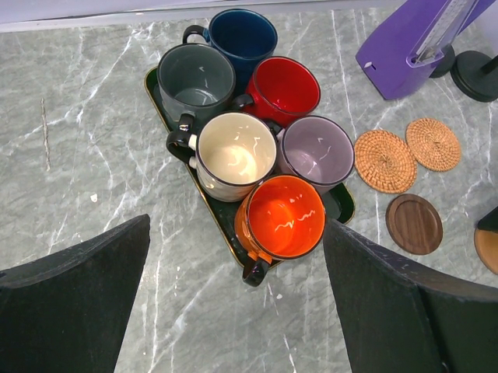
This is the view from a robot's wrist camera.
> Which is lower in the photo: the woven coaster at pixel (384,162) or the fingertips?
The fingertips
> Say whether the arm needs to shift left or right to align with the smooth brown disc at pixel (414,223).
right
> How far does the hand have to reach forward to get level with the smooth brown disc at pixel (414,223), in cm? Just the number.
16.2
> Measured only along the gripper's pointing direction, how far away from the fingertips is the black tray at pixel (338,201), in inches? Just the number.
7.0
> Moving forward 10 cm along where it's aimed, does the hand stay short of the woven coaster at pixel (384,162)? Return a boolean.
True
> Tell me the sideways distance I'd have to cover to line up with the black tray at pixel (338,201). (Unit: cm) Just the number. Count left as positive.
-13.0
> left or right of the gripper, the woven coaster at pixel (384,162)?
right
